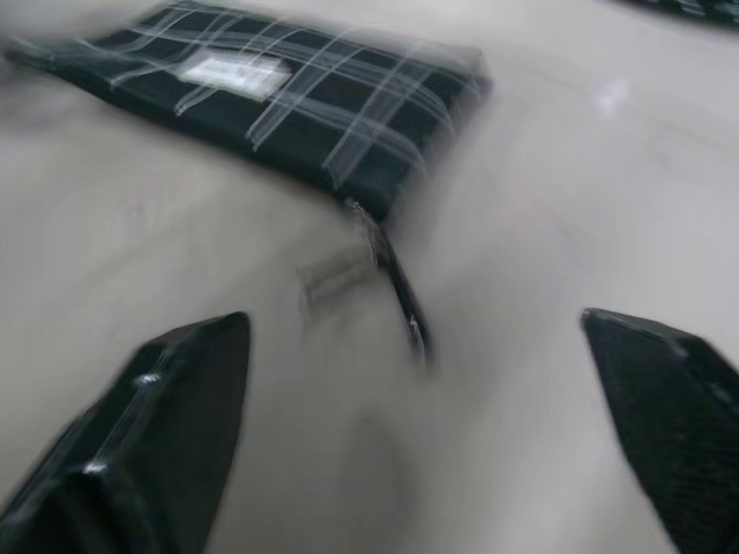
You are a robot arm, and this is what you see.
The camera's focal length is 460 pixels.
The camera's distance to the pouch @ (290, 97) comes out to 22.2 cm.
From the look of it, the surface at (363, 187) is 18.5 cm from the camera.
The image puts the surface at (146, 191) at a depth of 21.2 cm.
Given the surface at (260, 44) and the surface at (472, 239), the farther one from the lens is the surface at (260, 44).
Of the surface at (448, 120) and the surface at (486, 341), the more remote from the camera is the surface at (448, 120).
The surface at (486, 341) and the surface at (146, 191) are 16.6 cm apart.
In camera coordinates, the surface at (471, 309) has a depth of 16.6 cm.
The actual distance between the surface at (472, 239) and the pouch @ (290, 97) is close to 11.4 cm.
